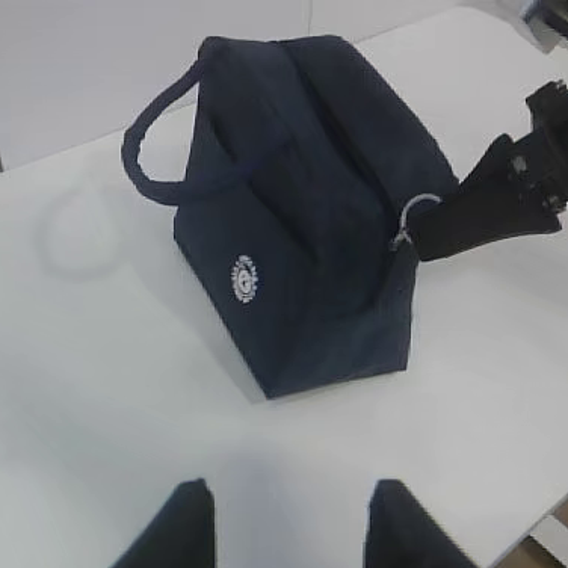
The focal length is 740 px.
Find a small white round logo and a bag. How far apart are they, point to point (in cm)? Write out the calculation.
Small white round logo: pixel (242, 280), depth ~ 54.6 cm
Bag: pixel (299, 213), depth ~ 47.1 cm
Offset in the image plane ~ 5.4 cm
Depth offset = 54.6 - 47.1 = 7.5 cm
Straight-line distance = sqrt(offset in the image plane**2 + depth offset**2) = sqrt(5.4**2 + 7.5**2) = 9.2 cm
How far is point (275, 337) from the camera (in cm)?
52.0
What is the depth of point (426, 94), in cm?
85.9
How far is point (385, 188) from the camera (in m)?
0.455
